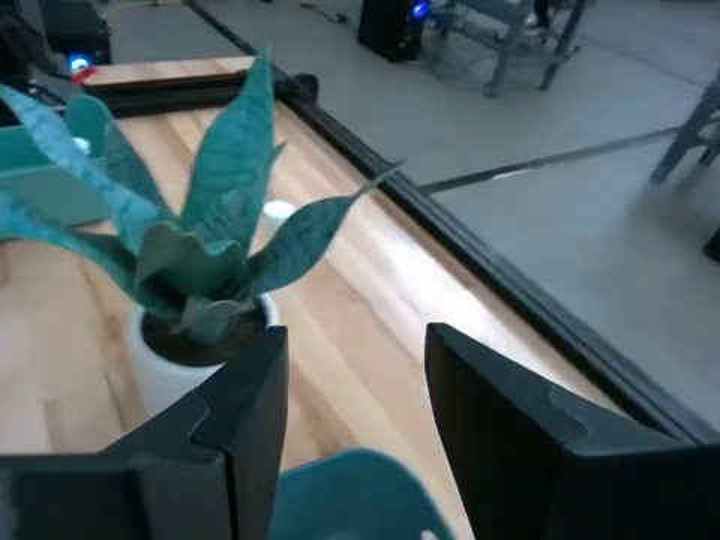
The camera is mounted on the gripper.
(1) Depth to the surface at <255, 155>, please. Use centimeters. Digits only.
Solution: 29.1
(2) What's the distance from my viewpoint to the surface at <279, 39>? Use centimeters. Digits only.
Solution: 344.1
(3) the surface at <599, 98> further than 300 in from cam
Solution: Nope
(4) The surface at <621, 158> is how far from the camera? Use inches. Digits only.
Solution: 112.5
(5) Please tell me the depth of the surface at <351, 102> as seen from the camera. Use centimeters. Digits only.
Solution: 283.9
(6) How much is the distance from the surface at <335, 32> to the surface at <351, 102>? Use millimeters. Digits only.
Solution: 1275
